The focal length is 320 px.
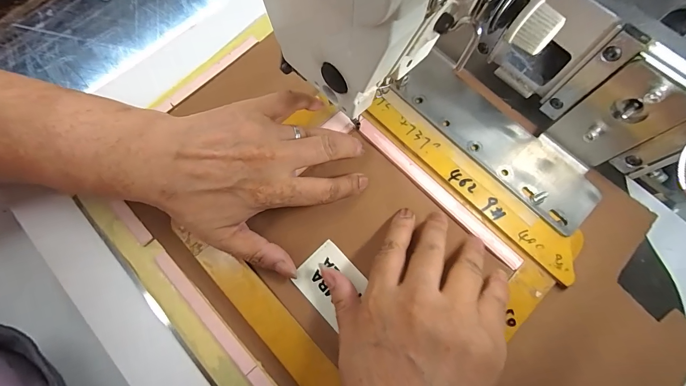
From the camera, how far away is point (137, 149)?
199mm

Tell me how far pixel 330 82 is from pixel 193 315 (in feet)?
0.625

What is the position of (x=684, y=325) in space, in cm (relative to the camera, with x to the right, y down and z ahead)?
(24.7, 9.6, 23.3)

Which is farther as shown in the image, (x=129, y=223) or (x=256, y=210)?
(x=129, y=223)

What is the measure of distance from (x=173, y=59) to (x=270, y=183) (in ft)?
0.685

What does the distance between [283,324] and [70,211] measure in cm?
20.4

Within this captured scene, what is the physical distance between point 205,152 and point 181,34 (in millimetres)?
189

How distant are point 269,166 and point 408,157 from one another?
0.118 metres

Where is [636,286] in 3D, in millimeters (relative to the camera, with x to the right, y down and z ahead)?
(219, 70, 240)

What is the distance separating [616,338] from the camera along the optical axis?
0.229 m

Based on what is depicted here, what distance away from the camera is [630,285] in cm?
24.1

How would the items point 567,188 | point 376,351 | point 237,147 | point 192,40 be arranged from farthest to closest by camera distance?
point 192,40 > point 567,188 > point 237,147 > point 376,351

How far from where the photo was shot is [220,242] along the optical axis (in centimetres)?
22.3

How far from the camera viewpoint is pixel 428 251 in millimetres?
209

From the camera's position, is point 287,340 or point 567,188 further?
point 567,188

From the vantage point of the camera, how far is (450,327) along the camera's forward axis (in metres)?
0.169

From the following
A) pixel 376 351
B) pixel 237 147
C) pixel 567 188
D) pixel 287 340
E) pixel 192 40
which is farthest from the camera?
pixel 192 40

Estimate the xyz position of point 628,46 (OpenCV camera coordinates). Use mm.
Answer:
(162, -83, 183)

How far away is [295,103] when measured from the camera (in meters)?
0.230

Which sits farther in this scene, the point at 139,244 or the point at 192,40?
the point at 192,40

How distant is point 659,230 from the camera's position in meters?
0.254

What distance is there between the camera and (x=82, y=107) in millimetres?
202

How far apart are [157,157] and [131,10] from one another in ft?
0.719
